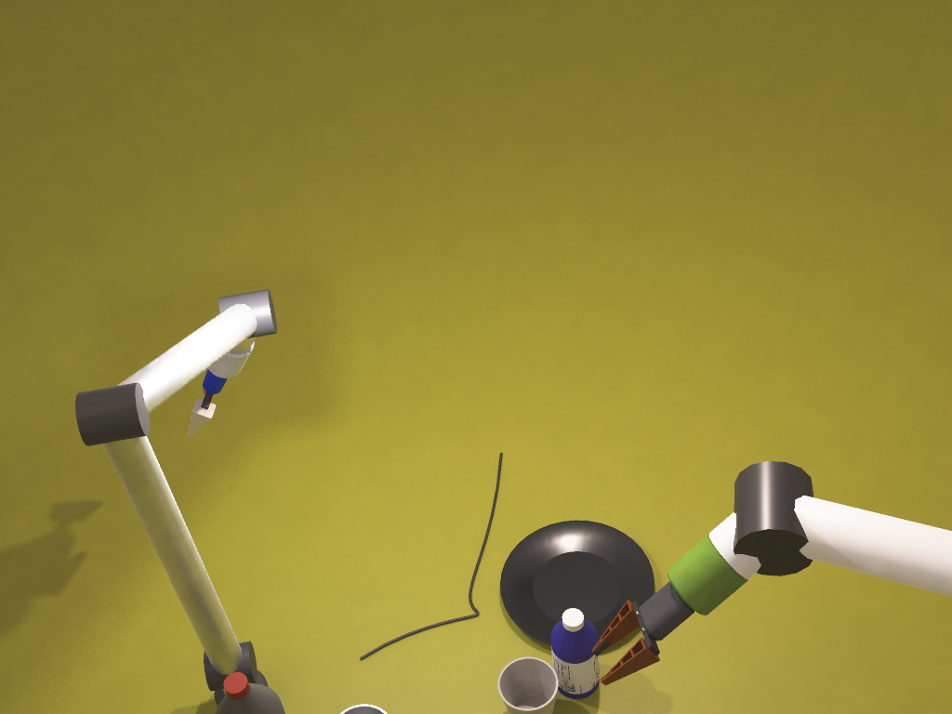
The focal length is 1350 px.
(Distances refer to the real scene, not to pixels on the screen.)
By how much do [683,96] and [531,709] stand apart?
62.24 inches

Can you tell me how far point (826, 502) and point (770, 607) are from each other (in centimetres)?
55.1

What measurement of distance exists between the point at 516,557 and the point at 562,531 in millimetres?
89

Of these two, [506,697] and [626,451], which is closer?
[506,697]

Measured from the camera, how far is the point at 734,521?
5.185 feet

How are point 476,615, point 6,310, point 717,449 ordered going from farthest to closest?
point 6,310, point 717,449, point 476,615

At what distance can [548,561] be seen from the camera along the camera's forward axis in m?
2.142

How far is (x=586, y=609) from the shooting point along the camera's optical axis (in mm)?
2075

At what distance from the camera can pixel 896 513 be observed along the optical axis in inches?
84.76

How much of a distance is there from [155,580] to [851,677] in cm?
109.5

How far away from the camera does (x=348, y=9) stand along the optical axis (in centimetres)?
334.6

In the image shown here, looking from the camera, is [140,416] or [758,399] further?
[758,399]

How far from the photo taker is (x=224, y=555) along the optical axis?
7.255ft

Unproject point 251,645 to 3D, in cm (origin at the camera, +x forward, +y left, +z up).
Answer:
(196.1, 32.7, -42.0)

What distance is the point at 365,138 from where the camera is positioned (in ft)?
9.740

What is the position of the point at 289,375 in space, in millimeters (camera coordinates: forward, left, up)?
(2485, 344, -33)

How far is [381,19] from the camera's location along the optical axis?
3.300 meters
